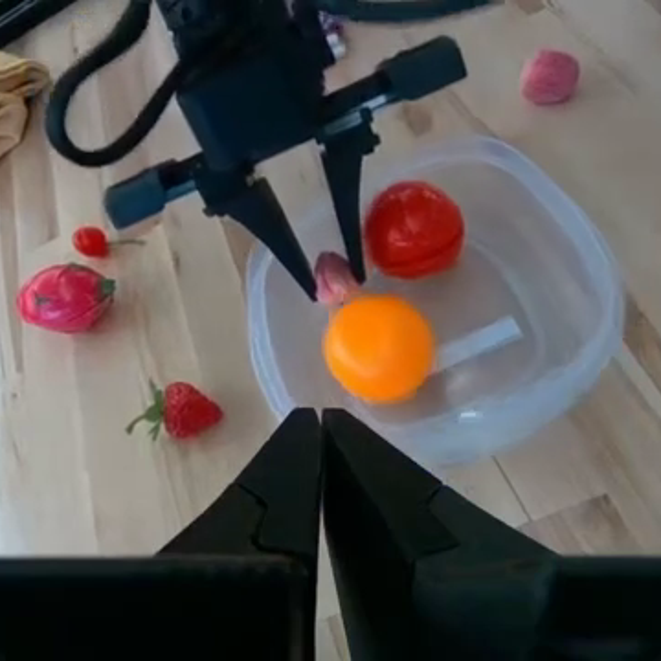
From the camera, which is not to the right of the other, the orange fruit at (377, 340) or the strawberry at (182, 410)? the strawberry
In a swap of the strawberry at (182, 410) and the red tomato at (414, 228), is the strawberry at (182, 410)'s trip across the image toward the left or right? right
